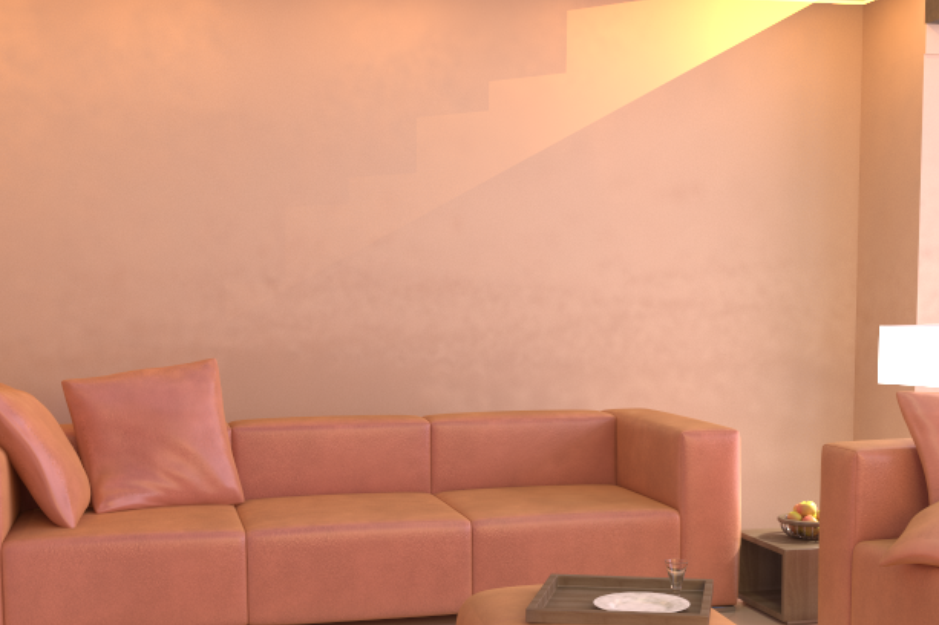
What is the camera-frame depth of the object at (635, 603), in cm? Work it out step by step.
Edge pixels: (593, 600), (689, 603)
True size across the line of sight: about 24.1 cm
Size in pixels = sqrt((689 - 593)^2 + (603 - 600)^2) = 96 px
Focal length: about 1360 px
Distance = focal length * true size / size in pixels = 1360 * 24.1 / 96 = 341.4 cm
